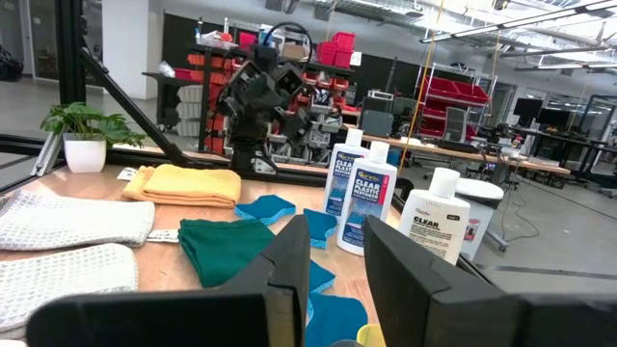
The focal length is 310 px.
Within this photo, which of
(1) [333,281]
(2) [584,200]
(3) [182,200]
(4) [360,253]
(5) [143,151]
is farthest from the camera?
(2) [584,200]

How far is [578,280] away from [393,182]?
111.04 inches

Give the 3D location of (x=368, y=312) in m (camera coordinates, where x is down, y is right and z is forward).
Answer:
(0.163, 0.071, 0.372)

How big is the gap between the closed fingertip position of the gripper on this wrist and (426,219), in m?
0.274

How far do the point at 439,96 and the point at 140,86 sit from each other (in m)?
4.387

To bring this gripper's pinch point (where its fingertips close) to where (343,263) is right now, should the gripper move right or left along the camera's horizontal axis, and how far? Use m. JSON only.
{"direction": "right", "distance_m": 0.041}

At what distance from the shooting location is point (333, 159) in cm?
57.2

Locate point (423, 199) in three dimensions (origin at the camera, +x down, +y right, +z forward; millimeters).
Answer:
(25, 128, 350)

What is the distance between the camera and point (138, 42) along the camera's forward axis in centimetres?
430.2

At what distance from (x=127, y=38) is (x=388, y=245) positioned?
5.241 metres

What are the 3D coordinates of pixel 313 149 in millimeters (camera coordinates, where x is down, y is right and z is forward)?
(-209, 35, 2480)

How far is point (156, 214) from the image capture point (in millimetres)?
513

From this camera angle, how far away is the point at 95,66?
63.2 cm

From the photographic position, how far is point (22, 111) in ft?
11.745

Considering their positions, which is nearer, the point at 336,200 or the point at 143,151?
the point at 336,200

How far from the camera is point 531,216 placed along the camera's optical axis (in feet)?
11.979

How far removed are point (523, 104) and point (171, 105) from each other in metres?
5.096

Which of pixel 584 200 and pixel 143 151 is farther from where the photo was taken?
pixel 584 200

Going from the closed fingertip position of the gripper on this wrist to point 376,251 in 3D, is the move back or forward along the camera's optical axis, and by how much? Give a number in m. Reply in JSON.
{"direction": "back", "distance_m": 0.021}

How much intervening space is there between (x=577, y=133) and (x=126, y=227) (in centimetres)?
618.4

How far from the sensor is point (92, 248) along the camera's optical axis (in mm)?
358

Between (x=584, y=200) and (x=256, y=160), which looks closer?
(x=256, y=160)

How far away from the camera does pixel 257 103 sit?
54.6 cm

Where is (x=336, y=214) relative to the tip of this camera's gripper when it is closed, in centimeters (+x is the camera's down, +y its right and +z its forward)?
(5.4, 4.1, 48.4)

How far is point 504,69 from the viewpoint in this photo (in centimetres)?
509.1

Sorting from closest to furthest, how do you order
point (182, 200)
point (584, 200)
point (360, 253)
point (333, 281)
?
point (333, 281) → point (360, 253) → point (182, 200) → point (584, 200)

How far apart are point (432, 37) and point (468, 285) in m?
5.307
